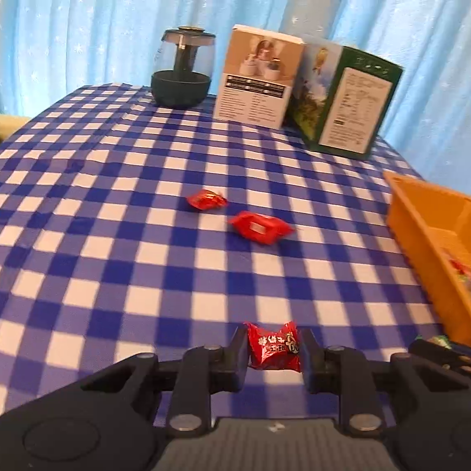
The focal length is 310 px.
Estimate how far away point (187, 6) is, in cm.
59.2
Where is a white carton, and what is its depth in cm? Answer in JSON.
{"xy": [257, 78], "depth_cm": 48.9}
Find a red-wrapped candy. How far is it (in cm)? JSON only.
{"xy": [274, 346], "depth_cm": 13.2}
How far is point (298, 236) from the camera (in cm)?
34.4
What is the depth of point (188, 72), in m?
0.51
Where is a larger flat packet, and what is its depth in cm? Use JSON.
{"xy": [260, 227], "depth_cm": 30.4}
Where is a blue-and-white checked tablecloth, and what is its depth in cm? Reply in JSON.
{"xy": [91, 263], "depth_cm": 24.3}
